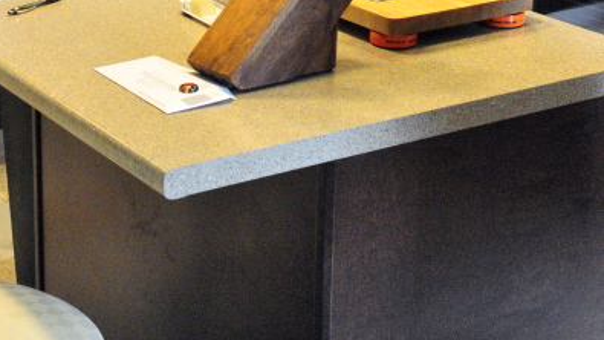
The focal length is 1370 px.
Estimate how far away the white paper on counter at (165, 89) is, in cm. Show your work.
Edge pixels: (97, 69), (234, 96)
Actual size ~ 19.2 cm
Apparent size = sqrt((234 - 97)**2 + (96 - 69)**2) = 140 px
Depth = focal length * actual size / apparent size = 1370 * 19.2 / 140 = 187.9 cm
